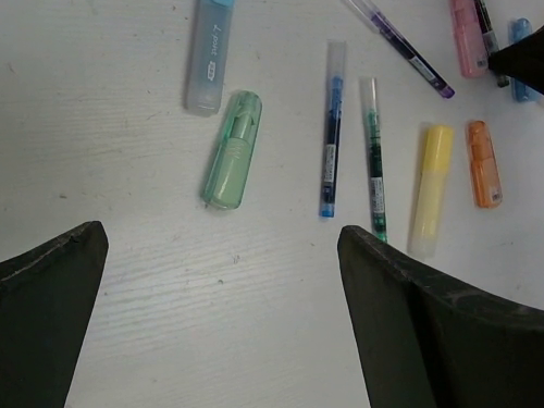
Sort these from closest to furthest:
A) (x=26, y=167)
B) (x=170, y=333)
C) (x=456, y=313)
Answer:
(x=456, y=313), (x=26, y=167), (x=170, y=333)

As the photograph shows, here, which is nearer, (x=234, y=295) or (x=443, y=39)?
(x=234, y=295)

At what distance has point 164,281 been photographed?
0.288 metres

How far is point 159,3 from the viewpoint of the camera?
276 mm

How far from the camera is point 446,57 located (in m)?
0.410

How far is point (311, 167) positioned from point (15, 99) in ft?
0.697

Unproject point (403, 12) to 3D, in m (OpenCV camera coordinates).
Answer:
(0.116, -0.170, 0.382)

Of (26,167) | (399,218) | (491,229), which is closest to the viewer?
(26,167)

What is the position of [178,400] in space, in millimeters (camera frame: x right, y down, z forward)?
(-65, 137, 296)

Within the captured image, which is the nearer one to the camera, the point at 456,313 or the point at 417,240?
the point at 456,313

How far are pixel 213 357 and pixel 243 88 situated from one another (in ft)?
0.641

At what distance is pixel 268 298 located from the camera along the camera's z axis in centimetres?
32.7

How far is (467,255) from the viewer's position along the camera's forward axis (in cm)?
43.3

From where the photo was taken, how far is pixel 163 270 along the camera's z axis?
287mm

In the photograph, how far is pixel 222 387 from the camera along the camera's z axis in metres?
0.312

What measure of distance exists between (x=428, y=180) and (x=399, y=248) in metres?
0.065

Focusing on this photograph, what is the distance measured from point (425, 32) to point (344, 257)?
32.6 centimetres

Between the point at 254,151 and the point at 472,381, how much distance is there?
26.0cm

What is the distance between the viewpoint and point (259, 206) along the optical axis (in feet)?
1.050

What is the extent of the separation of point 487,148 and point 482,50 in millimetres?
93

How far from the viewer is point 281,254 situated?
1.086 feet

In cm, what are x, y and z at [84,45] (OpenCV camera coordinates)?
(-11.8, -10.0, 25.5)

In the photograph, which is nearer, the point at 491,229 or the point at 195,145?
the point at 195,145
